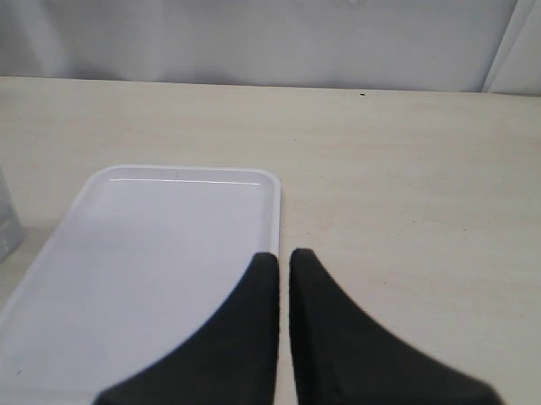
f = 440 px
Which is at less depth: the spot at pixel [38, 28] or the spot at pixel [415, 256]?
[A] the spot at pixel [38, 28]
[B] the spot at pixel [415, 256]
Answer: B
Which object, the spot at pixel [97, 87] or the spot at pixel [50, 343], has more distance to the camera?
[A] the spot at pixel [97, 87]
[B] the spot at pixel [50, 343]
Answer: A
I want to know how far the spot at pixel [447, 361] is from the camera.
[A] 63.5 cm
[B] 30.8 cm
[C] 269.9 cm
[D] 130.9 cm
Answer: B
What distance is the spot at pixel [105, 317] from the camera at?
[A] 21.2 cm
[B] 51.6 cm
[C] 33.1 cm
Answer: C
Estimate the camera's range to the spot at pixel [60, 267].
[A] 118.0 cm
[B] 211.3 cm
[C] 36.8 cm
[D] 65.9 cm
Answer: C
